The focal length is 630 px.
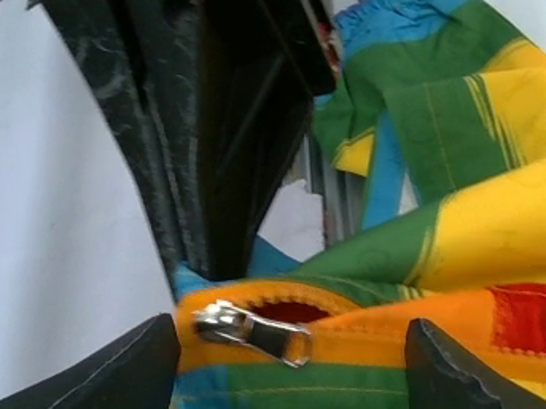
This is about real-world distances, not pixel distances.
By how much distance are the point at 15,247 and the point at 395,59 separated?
386 millimetres

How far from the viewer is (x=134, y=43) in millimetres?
167

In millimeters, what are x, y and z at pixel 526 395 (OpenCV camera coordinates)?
(39, 30, 92)

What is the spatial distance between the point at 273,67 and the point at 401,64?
0.214 m

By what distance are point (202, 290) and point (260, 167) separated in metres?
0.054

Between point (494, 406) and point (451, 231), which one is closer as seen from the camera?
point (494, 406)

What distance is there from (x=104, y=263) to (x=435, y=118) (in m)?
0.287

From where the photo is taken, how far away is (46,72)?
2.252 ft

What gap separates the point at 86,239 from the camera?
519mm

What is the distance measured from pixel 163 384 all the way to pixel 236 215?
6.0 cm

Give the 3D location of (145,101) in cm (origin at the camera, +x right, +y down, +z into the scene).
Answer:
(-3.3, -2.7, 16.8)

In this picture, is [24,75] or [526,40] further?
[24,75]

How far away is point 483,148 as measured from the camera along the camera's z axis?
0.317 m

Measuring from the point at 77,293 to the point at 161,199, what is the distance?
1.170 ft

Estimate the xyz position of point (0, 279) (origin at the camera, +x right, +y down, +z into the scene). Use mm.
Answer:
(-244, 68, 572)

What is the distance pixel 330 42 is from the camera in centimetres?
20.1

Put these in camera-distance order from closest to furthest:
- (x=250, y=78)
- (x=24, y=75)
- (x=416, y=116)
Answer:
(x=250, y=78), (x=416, y=116), (x=24, y=75)

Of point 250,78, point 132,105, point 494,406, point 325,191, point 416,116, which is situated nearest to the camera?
point 494,406

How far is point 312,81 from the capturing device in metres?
0.206

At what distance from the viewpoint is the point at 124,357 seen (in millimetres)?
113

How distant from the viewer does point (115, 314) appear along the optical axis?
18.07 inches

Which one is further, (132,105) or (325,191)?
(325,191)

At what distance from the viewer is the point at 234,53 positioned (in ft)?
0.621
